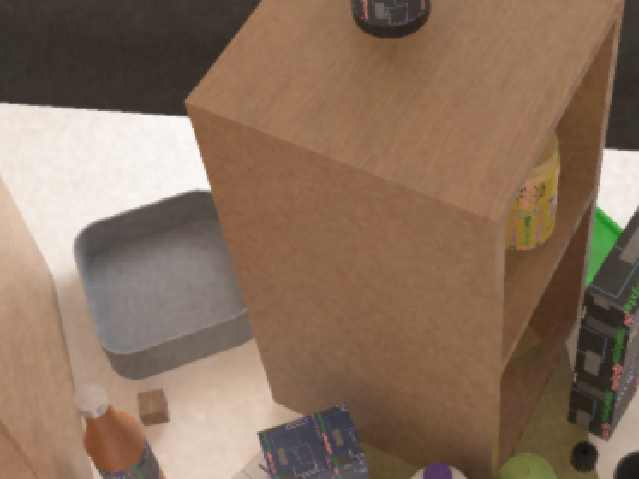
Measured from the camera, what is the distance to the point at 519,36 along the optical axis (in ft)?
3.48

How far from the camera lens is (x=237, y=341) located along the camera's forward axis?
5.107ft

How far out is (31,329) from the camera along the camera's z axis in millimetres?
1377

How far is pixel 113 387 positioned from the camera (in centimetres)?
155.3

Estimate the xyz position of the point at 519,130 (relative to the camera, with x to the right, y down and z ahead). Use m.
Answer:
(0.159, -0.086, 1.008)

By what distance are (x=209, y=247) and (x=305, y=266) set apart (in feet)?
1.57

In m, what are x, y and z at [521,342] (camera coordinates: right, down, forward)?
(0.232, 0.119, 1.461)

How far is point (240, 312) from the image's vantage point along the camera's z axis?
1.52 m

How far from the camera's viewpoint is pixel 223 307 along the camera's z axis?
1.60 metres

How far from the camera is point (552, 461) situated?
1439 mm

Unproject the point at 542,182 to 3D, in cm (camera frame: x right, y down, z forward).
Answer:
(20.4, -5.3, 116.6)

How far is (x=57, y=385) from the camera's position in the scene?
143.3 centimetres

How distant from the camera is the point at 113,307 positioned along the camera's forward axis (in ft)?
5.29
